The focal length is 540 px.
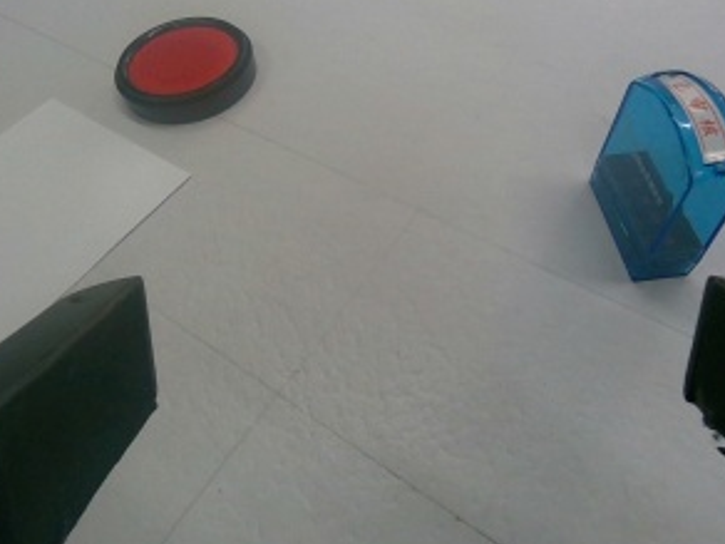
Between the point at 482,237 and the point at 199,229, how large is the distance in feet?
0.379

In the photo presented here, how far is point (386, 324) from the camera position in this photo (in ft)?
0.637

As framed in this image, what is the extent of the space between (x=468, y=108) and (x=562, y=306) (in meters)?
0.108

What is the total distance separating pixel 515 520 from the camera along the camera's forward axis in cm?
15.7

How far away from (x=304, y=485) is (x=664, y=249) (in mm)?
140

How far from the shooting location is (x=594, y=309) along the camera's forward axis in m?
0.190

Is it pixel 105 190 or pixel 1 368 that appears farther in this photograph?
pixel 105 190

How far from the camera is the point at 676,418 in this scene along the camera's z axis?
0.550ft

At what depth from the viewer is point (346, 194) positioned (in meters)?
0.228

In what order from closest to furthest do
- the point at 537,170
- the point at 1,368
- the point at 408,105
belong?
the point at 1,368 < the point at 537,170 < the point at 408,105

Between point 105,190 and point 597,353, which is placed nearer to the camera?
point 597,353

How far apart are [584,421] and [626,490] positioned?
0.073 ft

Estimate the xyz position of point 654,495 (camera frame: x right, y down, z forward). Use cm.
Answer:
(8.5, 6.5, 15.7)

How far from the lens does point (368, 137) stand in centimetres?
24.4

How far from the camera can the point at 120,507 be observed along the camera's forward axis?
6.65 inches

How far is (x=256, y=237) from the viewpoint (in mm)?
220

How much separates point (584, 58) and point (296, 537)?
0.807 ft

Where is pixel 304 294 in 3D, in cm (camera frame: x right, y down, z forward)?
(-2.2, 0.8, 20.4)

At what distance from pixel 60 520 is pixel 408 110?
22.1 cm

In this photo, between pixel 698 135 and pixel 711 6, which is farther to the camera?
pixel 711 6

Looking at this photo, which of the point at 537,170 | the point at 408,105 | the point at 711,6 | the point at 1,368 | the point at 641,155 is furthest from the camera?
the point at 711,6

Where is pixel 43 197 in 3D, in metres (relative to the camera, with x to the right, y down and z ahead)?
(-0.144, -0.034, 0.243)

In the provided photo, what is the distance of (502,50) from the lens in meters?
0.269
